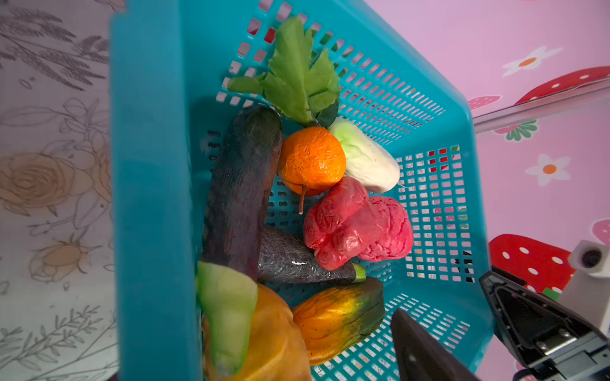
What would it take, sideways and vertically, for the arm to point at the basket seen at column 176, row 135? Reply in plain English.
Answer: Needs 3.6 cm to the left and 7.5 cm up to point at the basket seen at column 176, row 135.
